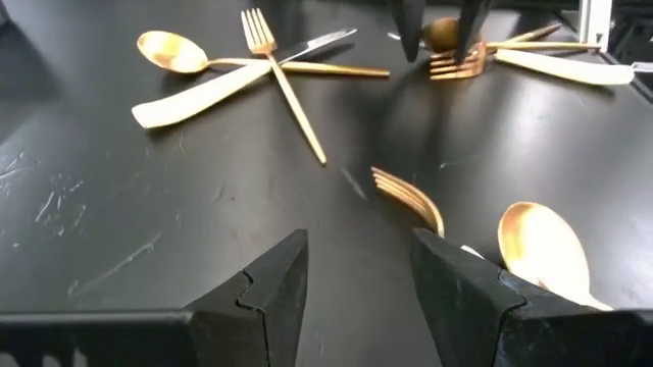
Operator: Which should be considered closer to the gripper's fingertips, the gold fork @ (261,44) or the thin gold handle @ (291,97)?
Robot: The thin gold handle
Operator: In terms of the image's left and right, which way does the gold spoon @ (543,254) go to reach the gold fork @ (261,44)?
Robot: Left
Operator: Which is true of the gold spoon @ (543,254) compared with the gold fork @ (261,44): it is farther from the camera, or it is closer to the camera?
Robot: Closer
Operator: In the image, does the gold spoon @ (543,254) appear up or down from the gold fork @ (261,44)?
Robot: Down
